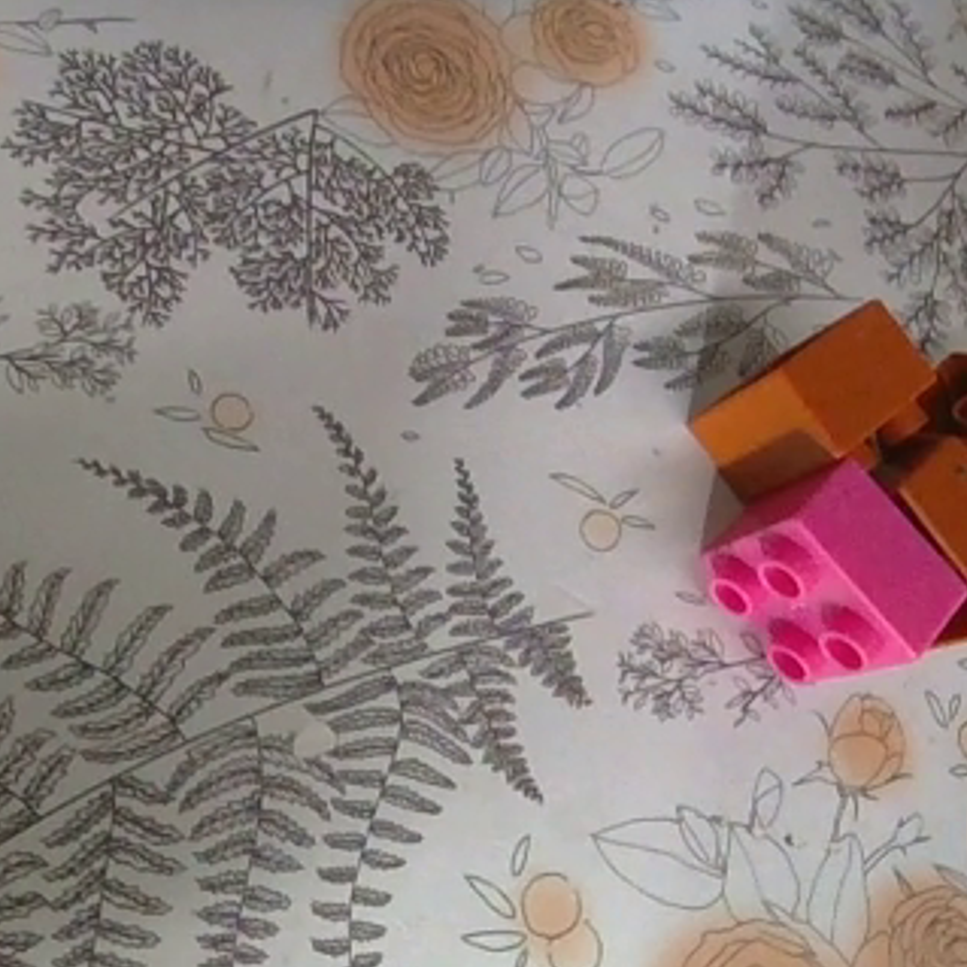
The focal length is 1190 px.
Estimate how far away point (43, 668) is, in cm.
18.8
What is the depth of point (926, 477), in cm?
21.2
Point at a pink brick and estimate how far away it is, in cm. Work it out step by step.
Position in the image: (823, 565)
Edge pixels: (766, 643), (906, 517)
Size in the image = sqrt((906 - 766)**2 + (643 - 517)**2) = 188 px
True size ~ 3.5 cm
Distance = focal length * true size / size in the image = 1190 * 3.5 / 188 = 22.2 cm
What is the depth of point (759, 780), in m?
0.216
